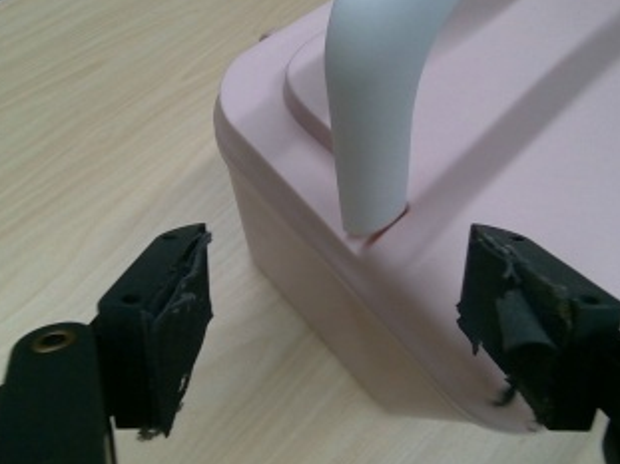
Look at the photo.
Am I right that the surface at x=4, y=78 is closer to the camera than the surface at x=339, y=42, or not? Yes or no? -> no
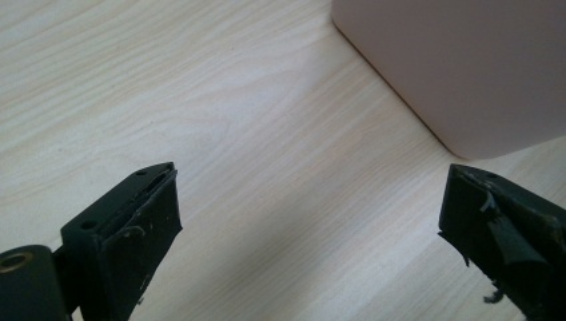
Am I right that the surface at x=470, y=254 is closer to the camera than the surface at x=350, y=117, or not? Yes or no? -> yes
